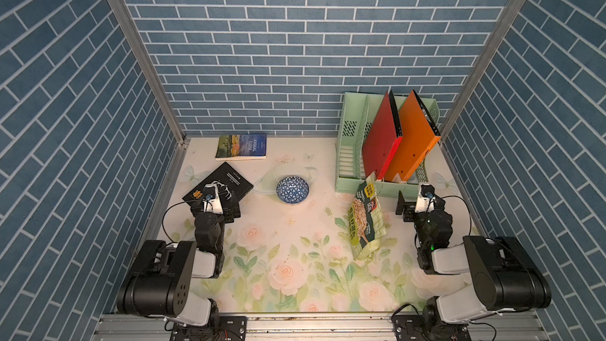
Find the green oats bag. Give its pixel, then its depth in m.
(367, 229), 0.810 m
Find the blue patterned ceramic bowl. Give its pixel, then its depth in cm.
(292, 190), 103.5 cm
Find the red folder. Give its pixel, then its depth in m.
(384, 133), 0.813 m
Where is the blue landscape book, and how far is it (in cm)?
(231, 147), 117.9 cm
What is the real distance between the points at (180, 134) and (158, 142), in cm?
14.9
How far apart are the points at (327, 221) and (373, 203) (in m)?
0.23
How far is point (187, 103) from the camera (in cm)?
113.2
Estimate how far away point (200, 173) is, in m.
1.11
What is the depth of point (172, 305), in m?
0.43
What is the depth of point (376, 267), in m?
0.87
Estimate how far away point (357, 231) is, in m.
0.85
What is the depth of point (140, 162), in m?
0.97
